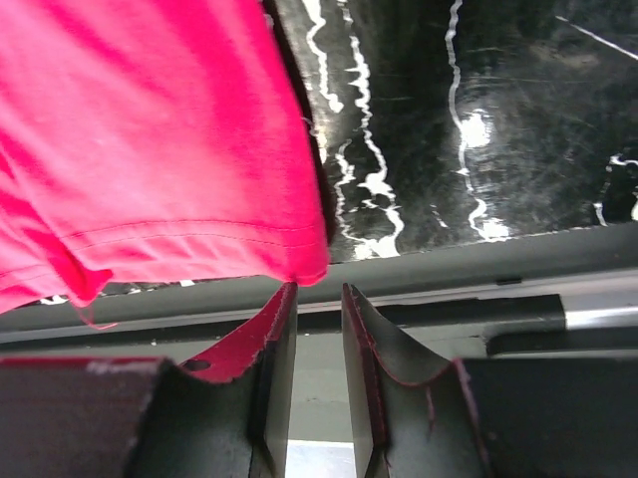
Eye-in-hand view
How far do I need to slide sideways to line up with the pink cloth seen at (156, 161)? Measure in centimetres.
6cm to the left, approximately.

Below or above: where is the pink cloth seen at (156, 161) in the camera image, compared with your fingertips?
The pink cloth seen at (156, 161) appears above the fingertips in the camera image.

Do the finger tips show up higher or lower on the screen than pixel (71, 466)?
In the picture, the finger tips appear higher than pixel (71, 466).

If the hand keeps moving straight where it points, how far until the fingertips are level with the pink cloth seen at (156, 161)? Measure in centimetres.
That'd be 4cm.

